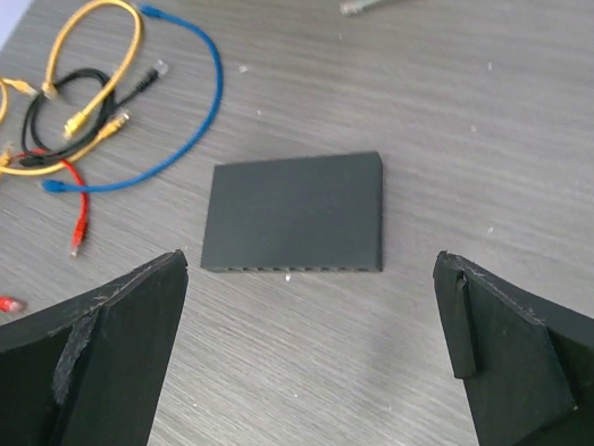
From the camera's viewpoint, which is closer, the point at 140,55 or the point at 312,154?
the point at 312,154

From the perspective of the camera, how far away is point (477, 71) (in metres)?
0.39

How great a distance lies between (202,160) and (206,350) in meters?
0.19

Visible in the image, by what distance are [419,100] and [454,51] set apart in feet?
0.19

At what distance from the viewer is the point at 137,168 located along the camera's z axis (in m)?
0.50

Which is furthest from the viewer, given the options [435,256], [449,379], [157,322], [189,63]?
[189,63]

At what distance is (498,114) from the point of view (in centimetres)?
37.0

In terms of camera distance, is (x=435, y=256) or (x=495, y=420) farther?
(x=435, y=256)

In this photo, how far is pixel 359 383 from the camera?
348 mm

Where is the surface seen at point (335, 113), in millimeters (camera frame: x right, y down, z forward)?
(38, -106, 427)

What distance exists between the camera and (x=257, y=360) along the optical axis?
1.258ft

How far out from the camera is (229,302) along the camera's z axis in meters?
0.41

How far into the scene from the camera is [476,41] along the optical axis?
1.301ft

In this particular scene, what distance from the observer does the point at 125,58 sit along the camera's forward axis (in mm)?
545

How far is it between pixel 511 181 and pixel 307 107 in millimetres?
204

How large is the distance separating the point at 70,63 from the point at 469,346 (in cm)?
63.7

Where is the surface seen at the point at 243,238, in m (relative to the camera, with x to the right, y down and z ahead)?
(-0.046, 0.013, 0.393)

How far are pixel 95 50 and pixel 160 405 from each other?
1.480 ft

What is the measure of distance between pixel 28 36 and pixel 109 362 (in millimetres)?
715

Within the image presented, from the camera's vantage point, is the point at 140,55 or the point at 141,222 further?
the point at 140,55

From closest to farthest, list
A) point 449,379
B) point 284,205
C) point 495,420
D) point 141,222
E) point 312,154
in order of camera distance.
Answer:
point 495,420, point 449,379, point 284,205, point 312,154, point 141,222

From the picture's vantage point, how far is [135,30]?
55.7 cm

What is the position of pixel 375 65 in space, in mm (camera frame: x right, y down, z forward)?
(77, -154, 427)
